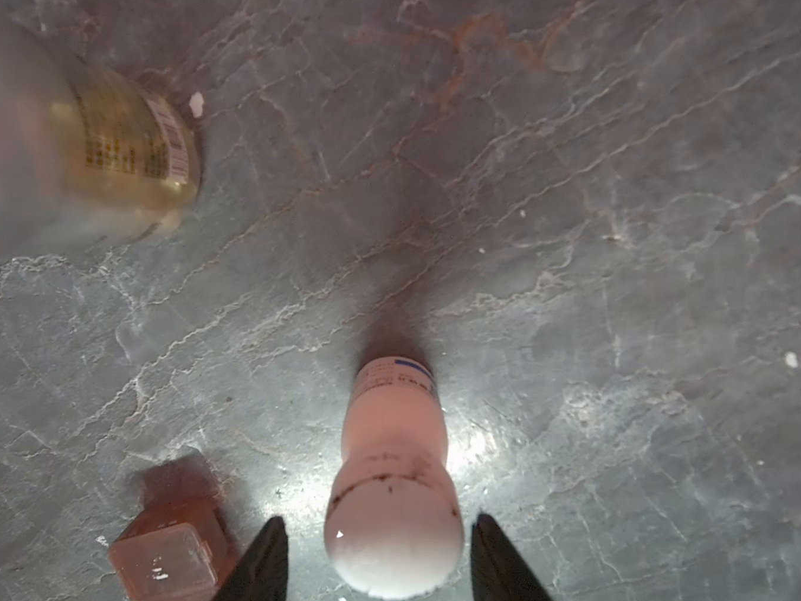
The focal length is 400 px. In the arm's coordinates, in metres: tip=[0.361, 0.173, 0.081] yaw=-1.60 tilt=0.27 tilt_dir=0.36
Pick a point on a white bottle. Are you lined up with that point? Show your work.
White bottle: pixel (395, 528)
Where the gripper would land: (370, 543)
Offset right in the picture ≈ 0.006 m
Offset up in the picture ≈ 0.007 m
Picture right, in the arm's axes = (cos(yaw), sin(yaw)) = (cos(-1.60), sin(-1.60)) = (-0.029, -1.000)
Picture up, in the arm's axes = (-sin(yaw), cos(yaw)) = (1.000, -0.029)
Move = offset right × picture right + offset up × picture up = 0.006 × (-0.029, -1.000) + 0.007 × (1.000, -0.029) = (0.007, -0.006) m
New position = tip + move = (0.361, 0.173) + (0.007, -0.006) = (0.368, 0.167) m
Length of the move = √(0.007² + (-0.006)²) = 0.009 m
Lined up (within 0.02 m)? 0.009 < 0.02, so yes
